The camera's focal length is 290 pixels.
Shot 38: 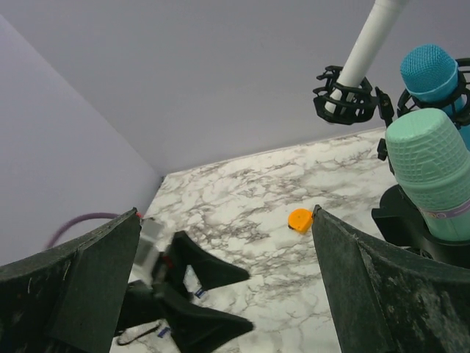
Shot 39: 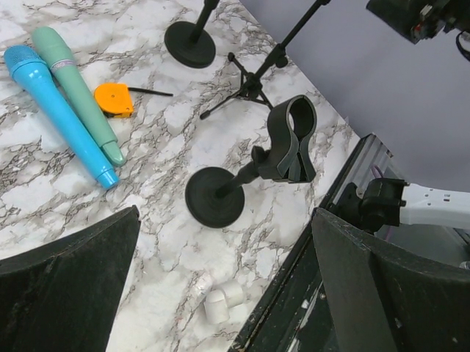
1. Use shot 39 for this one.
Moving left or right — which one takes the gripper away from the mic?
right
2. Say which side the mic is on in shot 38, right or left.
right
